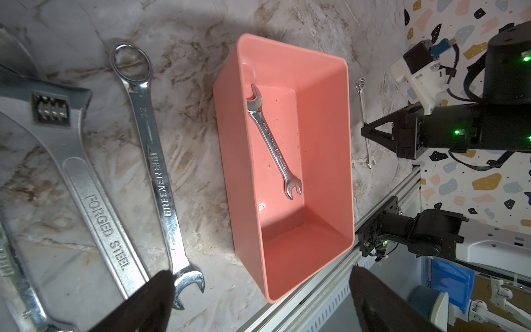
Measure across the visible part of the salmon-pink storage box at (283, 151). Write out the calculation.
Real span ≈ 23.2 cm
Opposite edges: (279, 42), (289, 293)
Span in the image = √((289 - 279)² + (293 - 42)²) = 251 px
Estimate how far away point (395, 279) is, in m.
0.586
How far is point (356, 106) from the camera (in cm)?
40.2
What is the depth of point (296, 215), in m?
0.306
